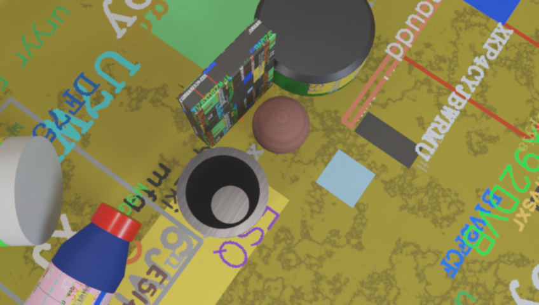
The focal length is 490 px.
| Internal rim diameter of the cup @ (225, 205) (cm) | 4.2 |
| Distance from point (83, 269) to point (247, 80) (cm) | 15.0 |
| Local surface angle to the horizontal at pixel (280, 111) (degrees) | 11 |
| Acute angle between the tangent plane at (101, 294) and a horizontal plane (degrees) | 58 |
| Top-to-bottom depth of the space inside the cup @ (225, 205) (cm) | 6.7 |
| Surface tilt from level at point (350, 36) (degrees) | 0 |
